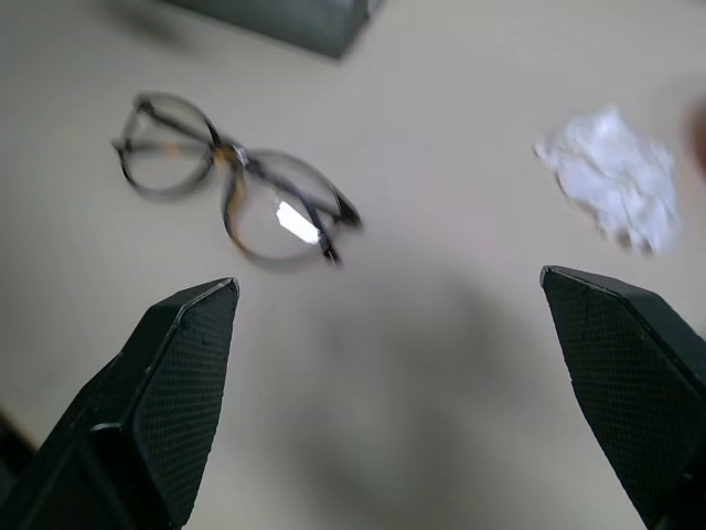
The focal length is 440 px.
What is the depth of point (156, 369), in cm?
6.2
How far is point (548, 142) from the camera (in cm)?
26.7
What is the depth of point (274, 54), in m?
0.281
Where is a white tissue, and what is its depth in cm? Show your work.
Position in the image: (613, 171)
Edge pixels: (568, 124), (676, 232)
Apparent size = sqrt((676 - 568)**2 + (232 - 124)**2) = 153 px
True size ~ 8.7 cm
Distance from the camera = focal length * true size / apparent size = 440 * 8.7 / 153 = 25.0 cm
